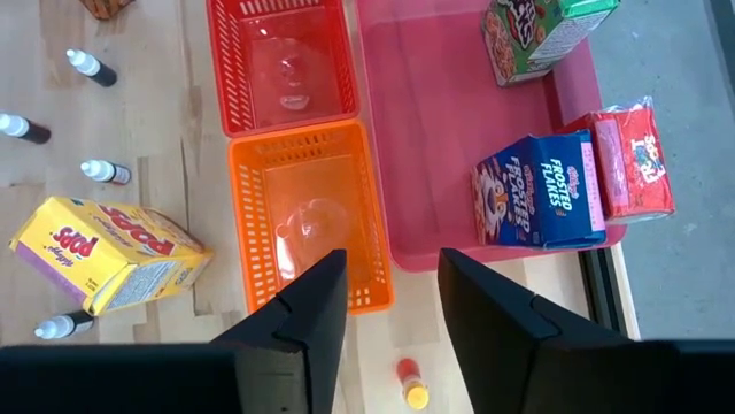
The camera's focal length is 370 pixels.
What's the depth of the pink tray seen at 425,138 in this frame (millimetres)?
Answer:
359
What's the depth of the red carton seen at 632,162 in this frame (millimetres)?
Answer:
226
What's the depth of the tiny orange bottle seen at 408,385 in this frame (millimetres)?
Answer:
283
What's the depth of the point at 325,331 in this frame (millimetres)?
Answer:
73
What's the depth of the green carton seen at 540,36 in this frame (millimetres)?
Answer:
276
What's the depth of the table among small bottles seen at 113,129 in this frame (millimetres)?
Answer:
359
